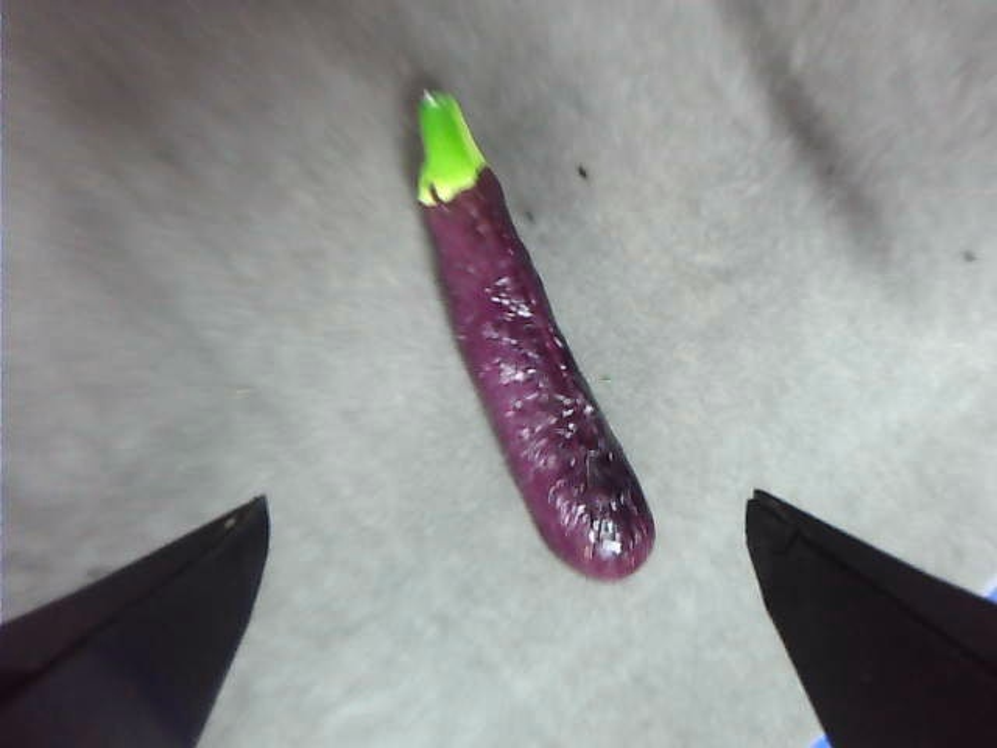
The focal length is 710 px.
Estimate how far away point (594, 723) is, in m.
0.29
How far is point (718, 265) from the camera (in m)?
0.27
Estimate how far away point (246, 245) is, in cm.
24.0
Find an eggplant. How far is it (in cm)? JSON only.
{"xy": [566, 460], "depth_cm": 23.6}
